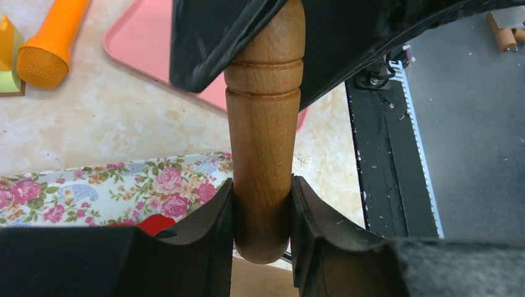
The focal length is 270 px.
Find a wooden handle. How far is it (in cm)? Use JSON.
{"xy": [263, 74], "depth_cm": 8.6}
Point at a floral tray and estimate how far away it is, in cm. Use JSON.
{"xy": [114, 193], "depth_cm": 31.2}
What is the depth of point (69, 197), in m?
0.299
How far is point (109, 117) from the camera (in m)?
0.343
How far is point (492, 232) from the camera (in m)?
0.034
